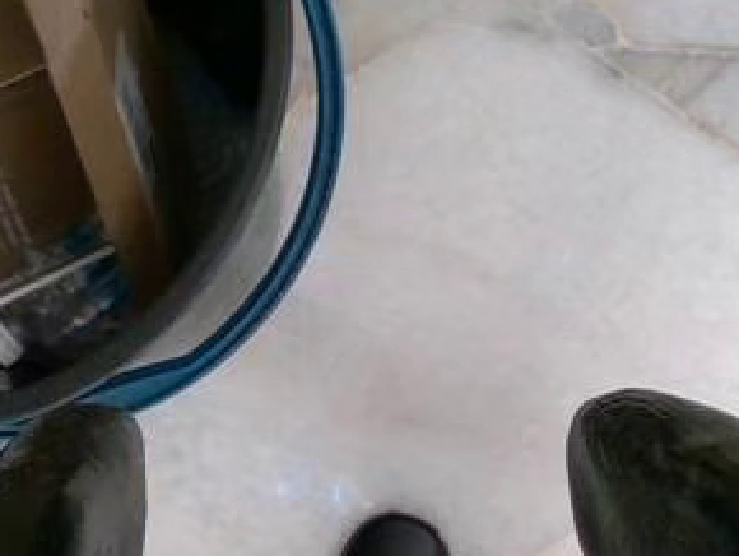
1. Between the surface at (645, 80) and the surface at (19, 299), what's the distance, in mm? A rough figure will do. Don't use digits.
Three hundred ninety-eight millimetres.
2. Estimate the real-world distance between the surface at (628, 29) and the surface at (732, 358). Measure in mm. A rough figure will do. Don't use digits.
Two hundred seven millimetres.
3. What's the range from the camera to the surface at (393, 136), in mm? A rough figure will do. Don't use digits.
Six hundred fifty-seven millimetres.
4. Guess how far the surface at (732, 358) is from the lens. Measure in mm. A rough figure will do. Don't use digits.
Six hundred forty-four millimetres.
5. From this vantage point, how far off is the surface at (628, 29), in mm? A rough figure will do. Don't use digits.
Six hundred sixty millimetres.
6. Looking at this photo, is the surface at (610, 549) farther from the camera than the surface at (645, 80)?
Nope.
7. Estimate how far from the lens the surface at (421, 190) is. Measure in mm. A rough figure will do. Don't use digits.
Six hundred fifty-four millimetres.
